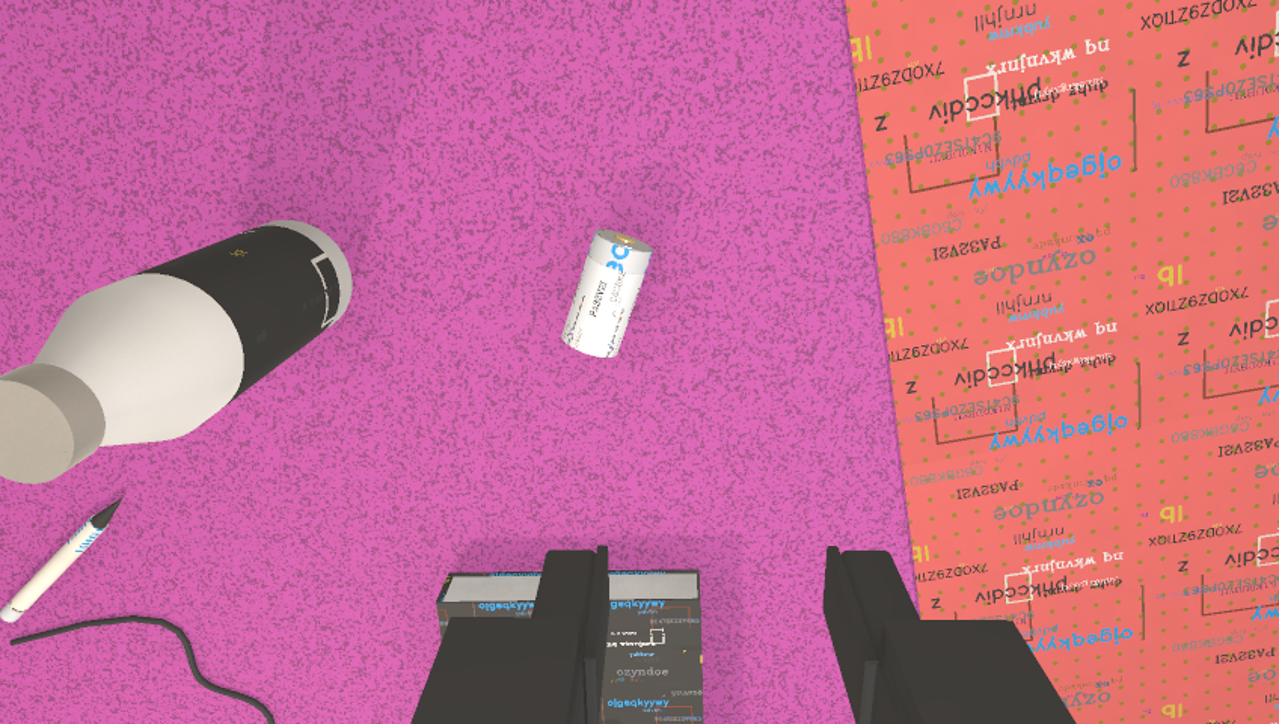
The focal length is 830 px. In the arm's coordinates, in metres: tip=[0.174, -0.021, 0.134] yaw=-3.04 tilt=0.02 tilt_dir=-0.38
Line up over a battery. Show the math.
Battery: at (607, 293)
Where the gripper would land: (692, 282)
Error right in the picture ≈ -0.036 m
Error up in the picture ≈ 0.002 m
Picture right, in the arm's axes = (cos(yaw), sin(yaw)) = (cos(-3.04), sin(-3.04)) = (-0.995, -0.101)
Picture up, in the arm's axes = (-sin(yaw), cos(yaw)) = (0.101, -0.995)
Move = error right · picture right + error up · picture up = -0.036 · (-0.995, -0.101) + 0.002 · (0.101, -0.995) = (0.036, 0.002) m
Goal = tip + move = (0.174, -0.021) + (0.036, 0.002) = (0.210, -0.019) m
Distance to move = √(0.036² + 0.002²) = 0.036 m
Already lined up (within 0.02 m)? 0.036 ≥ 0.02, so no
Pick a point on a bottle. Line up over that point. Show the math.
Bottle: at (169, 347)
Where the gripper would land: (692, 282)
Error right in the picture ≈ -0.162 m
Error up in the picture ≈ 0.012 m (as if seen from straight overhead; perspective puts the point's pixel below the landing spot)
Picture right, in the arm's axes = (cos(yaw), sin(yaw)) = (cos(-3.04), sin(-3.04)) = (-0.995, -0.101)
Picture up, in the arm's axes = (-sin(yaw), cos(yaw)) = (0.101, -0.995)
Move = error right · picture right + error up · picture up = -0.162 · (-0.995, -0.101) + 0.012 · (0.101, -0.995) = (0.162, 0.004) m
Goal = tip + move = (0.174, -0.021) + (0.162, 0.004) = (0.336, -0.017) m
Distance to move = √(0.162² + 0.004²) = 0.162 m
Already lined up (within 0.02 m)? 0.162 ≥ 0.02, so no
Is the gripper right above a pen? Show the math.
Pen: at (58, 563)
Where the gripper would land: (692, 282)
Error right in the picture ≈ -0.323 m
Error up in the picture ≈ -0.145 m
Picture right, in the arm's axes = (cos(yaw), sin(yaw)) = (cos(-3.04), sin(-3.04)) = (-0.995, -0.101)
Picture up, in the arm's axes = (-sin(yaw), cos(yaw)) = (0.101, -0.995)
Move = error right · picture right + error up · picture up = -0.323 · (-0.995, -0.101) + (-0.145) · (0.101, -0.995) = (0.307, 0.177) m
Goal = tip + move = (0.174, -0.021) + (0.307, 0.177) = (0.481, 0.156) m
Distance to move = √(0.307² + 0.177²) = 0.354 m
Lined up (within 0.02 m)? 0.354 ≥ 0.02, so no
